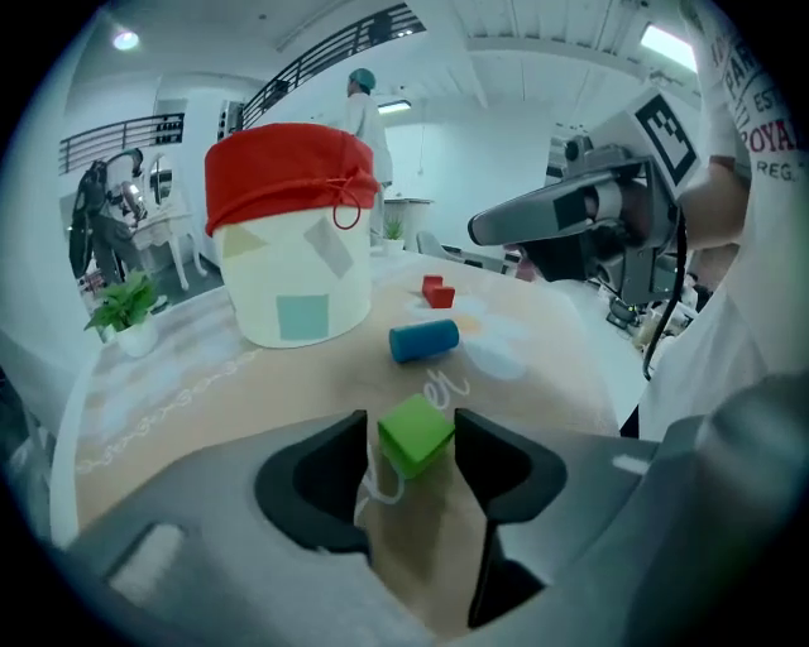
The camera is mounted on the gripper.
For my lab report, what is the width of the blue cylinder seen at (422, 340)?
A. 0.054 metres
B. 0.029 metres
B. 0.029 metres
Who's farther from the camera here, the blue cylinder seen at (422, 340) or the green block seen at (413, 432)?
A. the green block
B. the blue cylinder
B. the blue cylinder
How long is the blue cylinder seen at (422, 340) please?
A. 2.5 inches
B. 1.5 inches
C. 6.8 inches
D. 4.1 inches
A. 2.5 inches
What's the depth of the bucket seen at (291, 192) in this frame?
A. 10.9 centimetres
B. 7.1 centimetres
A. 10.9 centimetres
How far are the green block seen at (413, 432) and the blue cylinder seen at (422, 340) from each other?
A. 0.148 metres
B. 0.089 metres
B. 0.089 metres
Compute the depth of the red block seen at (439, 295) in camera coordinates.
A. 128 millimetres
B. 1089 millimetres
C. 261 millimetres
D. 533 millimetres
C. 261 millimetres
